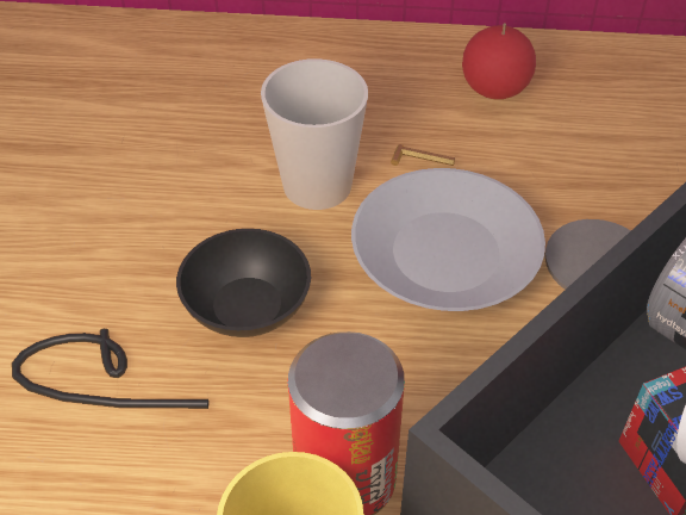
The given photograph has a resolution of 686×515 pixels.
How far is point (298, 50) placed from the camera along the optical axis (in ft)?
3.07

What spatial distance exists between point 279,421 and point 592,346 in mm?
224

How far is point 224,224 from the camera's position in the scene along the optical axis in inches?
30.84

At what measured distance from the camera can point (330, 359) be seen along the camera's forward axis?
1.790 ft

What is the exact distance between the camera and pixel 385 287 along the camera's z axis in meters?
0.71

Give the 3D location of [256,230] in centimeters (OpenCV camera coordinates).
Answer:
(-6.5, -2.0, 73.2)

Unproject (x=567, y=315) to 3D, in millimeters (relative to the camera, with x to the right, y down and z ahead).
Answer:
(136, 35, 575)

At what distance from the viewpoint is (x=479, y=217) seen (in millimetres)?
781

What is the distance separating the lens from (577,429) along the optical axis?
0.65 meters

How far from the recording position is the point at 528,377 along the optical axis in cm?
58.8

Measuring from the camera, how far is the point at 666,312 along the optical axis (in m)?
0.57

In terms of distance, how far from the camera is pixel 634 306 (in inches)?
27.06

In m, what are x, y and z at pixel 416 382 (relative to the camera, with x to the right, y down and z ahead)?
(0.052, 0.089, 0.681)
